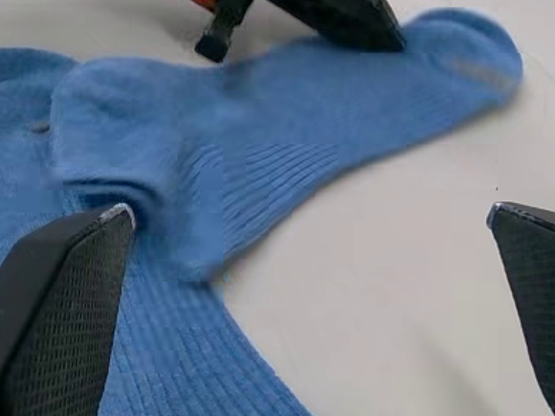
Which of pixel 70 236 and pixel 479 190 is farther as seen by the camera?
pixel 479 190

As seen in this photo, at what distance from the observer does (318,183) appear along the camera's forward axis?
0.692ft

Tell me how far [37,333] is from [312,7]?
218mm

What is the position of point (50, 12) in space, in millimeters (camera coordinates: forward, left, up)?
(252, 106, 91)

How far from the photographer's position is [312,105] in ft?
0.78

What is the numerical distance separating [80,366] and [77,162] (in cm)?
11.6

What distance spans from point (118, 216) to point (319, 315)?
10.0 cm

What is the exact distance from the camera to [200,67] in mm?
239

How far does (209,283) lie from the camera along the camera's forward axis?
0.18m

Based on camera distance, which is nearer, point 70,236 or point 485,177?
point 70,236

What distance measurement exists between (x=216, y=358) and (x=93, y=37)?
0.525 ft

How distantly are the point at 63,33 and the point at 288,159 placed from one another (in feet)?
0.40

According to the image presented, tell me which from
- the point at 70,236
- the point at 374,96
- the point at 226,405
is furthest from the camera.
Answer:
the point at 374,96

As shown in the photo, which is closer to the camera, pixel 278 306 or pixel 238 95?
pixel 278 306

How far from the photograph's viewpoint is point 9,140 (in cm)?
19.7

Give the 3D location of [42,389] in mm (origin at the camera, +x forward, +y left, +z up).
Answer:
(66, 27, -21)

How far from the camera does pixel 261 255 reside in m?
0.19

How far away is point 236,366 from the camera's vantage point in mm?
160

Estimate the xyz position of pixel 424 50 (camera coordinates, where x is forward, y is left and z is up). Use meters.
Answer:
(0.268, -0.071, 0.076)

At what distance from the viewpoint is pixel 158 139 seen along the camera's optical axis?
0.652 ft

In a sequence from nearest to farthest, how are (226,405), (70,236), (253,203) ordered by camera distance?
(70,236) → (226,405) → (253,203)

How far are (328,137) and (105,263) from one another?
0.15 metres

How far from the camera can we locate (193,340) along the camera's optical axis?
16.3 centimetres
